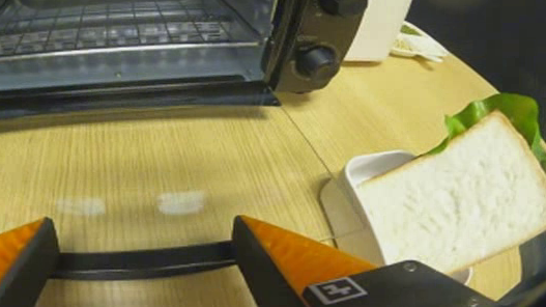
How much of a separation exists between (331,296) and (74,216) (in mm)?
196

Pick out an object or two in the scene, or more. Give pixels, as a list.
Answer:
- white dish (371,170)

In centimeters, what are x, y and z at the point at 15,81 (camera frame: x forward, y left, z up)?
(21.9, 21.4, 6.7)

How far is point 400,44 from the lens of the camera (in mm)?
497

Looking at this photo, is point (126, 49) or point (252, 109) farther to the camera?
point (252, 109)

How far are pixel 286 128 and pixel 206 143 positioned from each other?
82mm

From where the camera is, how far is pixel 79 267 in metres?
0.16

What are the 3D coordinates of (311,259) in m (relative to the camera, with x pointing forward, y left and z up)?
(0.126, -0.018, -0.046)

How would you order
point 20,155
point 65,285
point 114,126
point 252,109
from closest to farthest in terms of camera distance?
point 65,285
point 20,155
point 114,126
point 252,109

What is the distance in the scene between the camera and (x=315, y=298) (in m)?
0.09

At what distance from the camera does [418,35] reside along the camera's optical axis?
0.54 metres

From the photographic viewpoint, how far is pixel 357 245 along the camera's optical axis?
221 millimetres

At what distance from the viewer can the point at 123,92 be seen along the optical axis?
251 millimetres

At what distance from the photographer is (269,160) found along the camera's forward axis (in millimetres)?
294

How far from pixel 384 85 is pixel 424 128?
0.08 metres

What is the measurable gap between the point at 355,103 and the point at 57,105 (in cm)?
31.0

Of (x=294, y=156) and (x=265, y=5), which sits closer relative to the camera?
(x=265, y=5)

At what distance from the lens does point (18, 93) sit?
0.708 ft
